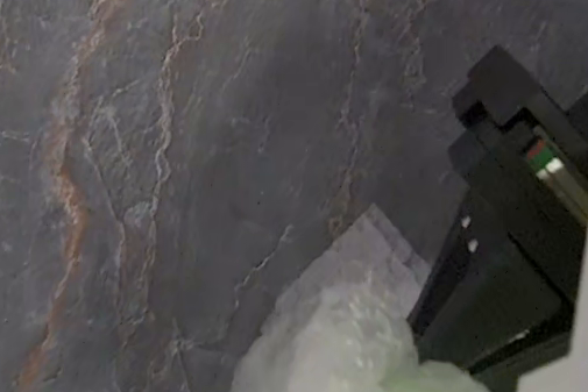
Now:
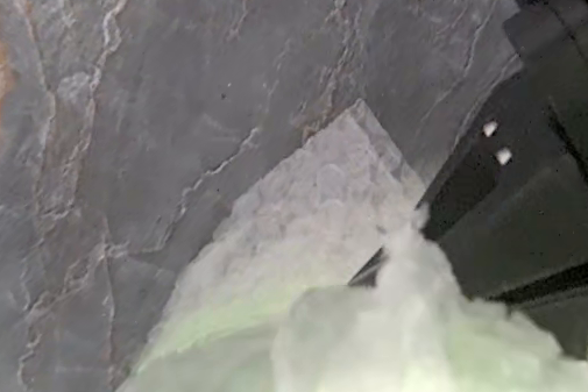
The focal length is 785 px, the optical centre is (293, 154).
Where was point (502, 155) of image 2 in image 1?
[472, 245]
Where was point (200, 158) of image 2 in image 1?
[247, 258]
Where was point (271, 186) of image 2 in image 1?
[309, 272]
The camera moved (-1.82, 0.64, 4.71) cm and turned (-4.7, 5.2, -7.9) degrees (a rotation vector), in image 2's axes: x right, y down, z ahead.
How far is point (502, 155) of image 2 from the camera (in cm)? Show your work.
In image 1: (472, 245)
Lens distortion: small
With the camera's turn undone = (472, 245) rotated by (4.7, -5.2, 7.9) degrees = (388, 198)
Parallax in x = 388 - 502 = -114 px
Pixels from centre = 388 - 293 = 95 px
Depth = (focal length × move right - pixels from centre × move ahead) / parallax = (785 × (-1.82) - 95 × 4.71) / (-114) = (-1428.7 - 447.45) / (-114) = -1876.15 / (-114) = 16.5 cm
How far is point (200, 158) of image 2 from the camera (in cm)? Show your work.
In image 1: (247, 258)
Lens distortion: small, but non-square pixels can throw off triangulation
Depth ≈ 24.2 cm
